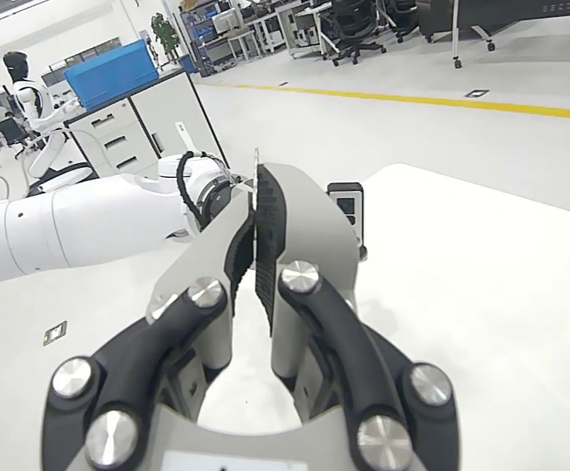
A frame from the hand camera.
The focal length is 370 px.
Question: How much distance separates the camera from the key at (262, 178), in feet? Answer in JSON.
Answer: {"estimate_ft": 0.4}

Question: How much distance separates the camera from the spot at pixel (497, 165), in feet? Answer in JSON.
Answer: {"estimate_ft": 5.8}

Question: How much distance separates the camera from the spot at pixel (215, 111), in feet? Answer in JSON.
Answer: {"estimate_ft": 13.8}

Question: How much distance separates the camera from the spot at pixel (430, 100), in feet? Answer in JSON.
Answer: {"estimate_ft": 8.3}

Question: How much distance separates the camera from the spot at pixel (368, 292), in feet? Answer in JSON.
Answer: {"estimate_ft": 1.6}

